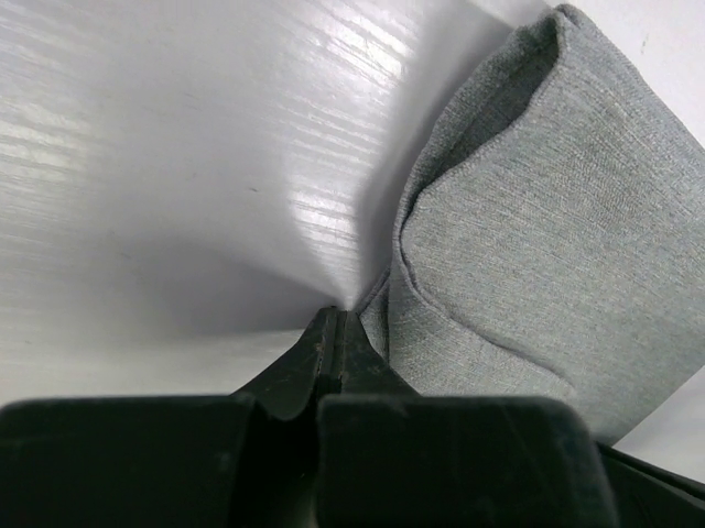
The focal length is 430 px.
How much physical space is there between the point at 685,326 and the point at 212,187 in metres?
0.252

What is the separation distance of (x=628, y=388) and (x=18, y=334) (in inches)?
11.54

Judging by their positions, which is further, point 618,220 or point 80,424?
point 618,220

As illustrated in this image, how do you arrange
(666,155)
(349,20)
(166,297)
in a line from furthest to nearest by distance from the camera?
(666,155)
(166,297)
(349,20)

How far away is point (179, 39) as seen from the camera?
0.306 ft

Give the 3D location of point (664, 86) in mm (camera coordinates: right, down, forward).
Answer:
(107, -64, 148)

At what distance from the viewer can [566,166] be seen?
14.5 centimetres

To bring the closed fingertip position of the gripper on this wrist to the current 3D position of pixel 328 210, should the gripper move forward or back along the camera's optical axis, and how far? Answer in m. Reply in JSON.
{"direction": "back", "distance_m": 0.021}

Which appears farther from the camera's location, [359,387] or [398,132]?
[398,132]

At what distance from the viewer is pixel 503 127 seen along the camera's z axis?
0.129 metres

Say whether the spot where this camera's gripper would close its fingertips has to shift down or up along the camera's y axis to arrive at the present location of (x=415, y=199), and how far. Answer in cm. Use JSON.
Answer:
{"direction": "up", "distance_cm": 3.8}

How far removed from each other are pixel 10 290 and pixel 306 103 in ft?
0.293

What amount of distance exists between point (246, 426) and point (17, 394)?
0.125 metres

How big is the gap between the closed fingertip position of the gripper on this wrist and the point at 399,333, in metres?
0.026

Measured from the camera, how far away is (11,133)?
0.092 m

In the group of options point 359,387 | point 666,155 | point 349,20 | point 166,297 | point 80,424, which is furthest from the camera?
point 666,155

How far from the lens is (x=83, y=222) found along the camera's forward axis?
10.6 cm

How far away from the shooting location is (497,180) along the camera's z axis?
0.140 meters

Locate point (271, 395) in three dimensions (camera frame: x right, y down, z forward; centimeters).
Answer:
(-1.5, 2.2, 7.6)

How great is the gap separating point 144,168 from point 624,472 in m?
0.300

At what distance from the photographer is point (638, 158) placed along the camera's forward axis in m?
0.150

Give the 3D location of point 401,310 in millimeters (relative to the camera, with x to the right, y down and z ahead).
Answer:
(16, 14, 154)

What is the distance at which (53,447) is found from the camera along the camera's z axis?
0.103 feet

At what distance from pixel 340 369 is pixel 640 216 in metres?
0.146

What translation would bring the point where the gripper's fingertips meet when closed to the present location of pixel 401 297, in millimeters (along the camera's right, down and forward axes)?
(22, -7, 1)

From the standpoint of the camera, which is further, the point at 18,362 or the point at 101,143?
the point at 18,362

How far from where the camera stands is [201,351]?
0.139 metres
